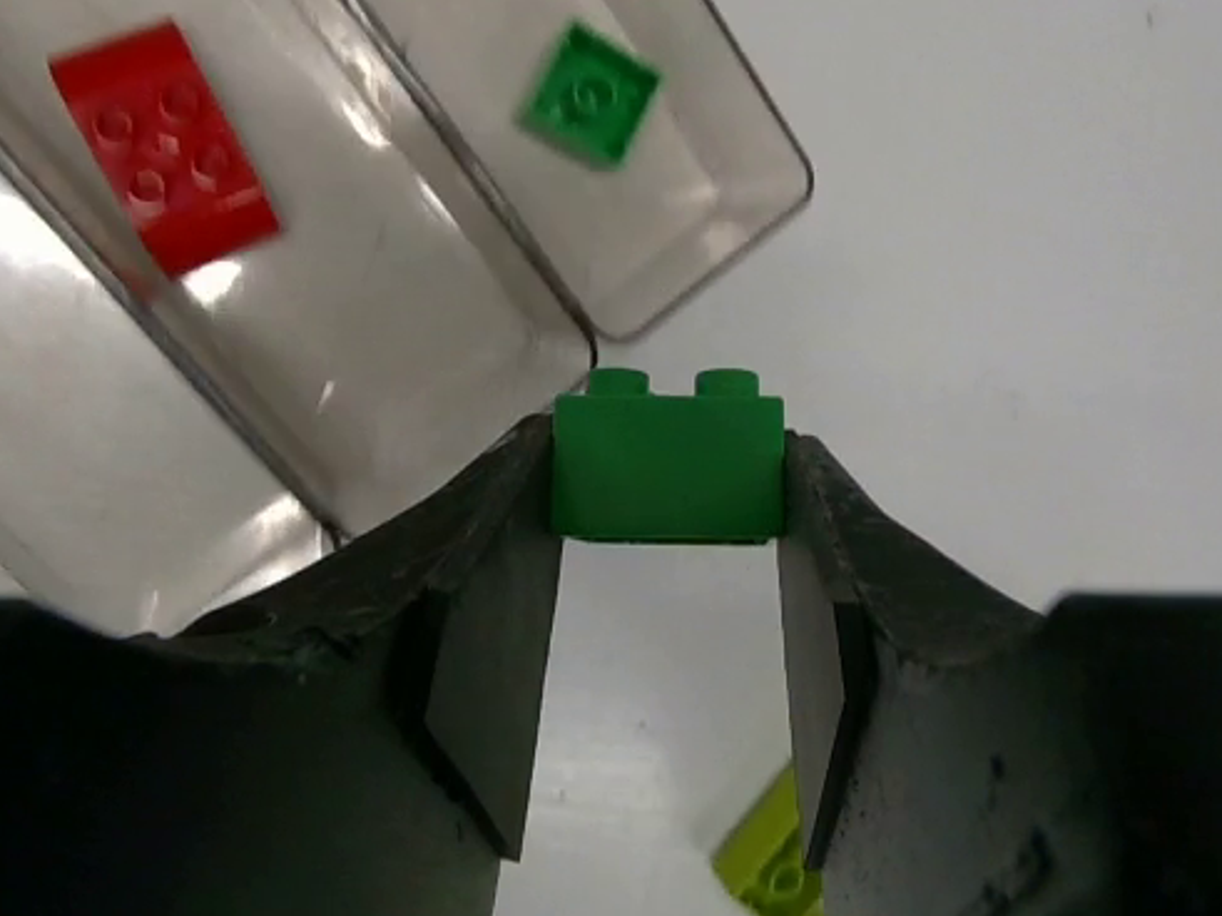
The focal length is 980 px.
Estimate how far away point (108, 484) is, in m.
0.26
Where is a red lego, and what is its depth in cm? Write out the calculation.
Position in the image: (143, 105)
Endpoints: (110, 43), (221, 255)
Span in the image = sqrt((221 - 110)**2 + (255 - 43)**2) = 239 px
Real span ~ 5.7 cm
Distance = focal length * real span / span in the image = 980 * 5.7 / 239 = 23.4 cm
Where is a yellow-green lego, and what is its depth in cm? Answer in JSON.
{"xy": [762, 872], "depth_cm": 33.3}
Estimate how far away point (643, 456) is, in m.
0.13
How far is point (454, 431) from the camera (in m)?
0.30
